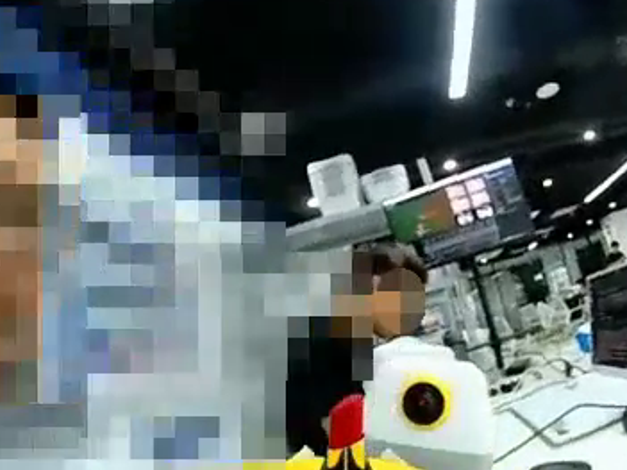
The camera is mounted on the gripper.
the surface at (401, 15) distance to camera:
2.21 metres
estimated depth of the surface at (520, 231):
1.41 metres
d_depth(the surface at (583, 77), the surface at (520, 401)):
1.90 metres
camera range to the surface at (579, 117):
3.17 metres
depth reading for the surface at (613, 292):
0.62 metres
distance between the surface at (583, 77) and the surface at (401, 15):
1.97 metres
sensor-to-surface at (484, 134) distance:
3.46 metres
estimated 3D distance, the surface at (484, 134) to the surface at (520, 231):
2.45 metres
